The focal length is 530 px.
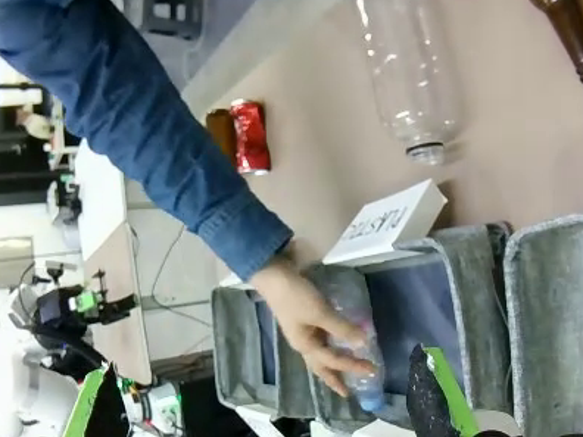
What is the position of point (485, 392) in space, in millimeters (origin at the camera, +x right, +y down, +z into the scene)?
(178, 154, 449)

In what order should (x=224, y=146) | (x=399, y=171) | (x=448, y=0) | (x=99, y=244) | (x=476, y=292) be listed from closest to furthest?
1. (x=476, y=292)
2. (x=448, y=0)
3. (x=399, y=171)
4. (x=224, y=146)
5. (x=99, y=244)

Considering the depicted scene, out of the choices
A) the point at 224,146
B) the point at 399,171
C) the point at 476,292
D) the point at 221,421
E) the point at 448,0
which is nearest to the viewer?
the point at 476,292

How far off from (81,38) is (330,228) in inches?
17.07

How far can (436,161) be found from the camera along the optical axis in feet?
1.88

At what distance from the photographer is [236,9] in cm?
254.9

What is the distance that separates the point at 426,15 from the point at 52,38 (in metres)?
0.41

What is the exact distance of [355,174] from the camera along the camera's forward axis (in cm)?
71.9

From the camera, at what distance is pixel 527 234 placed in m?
0.38

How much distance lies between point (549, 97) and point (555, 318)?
7.81 inches

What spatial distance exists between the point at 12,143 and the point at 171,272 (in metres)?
4.11

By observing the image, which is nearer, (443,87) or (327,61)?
(443,87)

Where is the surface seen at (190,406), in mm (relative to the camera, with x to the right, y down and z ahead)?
(-362, 688, 1859)

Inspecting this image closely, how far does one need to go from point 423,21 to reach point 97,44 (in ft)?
1.19

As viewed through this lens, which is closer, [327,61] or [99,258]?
[327,61]

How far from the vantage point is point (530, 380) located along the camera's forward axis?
39.6cm

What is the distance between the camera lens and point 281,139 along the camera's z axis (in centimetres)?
88.0

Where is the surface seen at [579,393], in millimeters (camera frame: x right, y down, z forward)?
(256, 148, 408)

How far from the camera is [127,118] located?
22.04 inches

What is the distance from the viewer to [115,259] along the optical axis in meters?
2.02

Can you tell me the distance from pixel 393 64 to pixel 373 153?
126 mm

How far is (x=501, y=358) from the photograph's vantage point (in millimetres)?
464

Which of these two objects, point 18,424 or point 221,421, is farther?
point 221,421
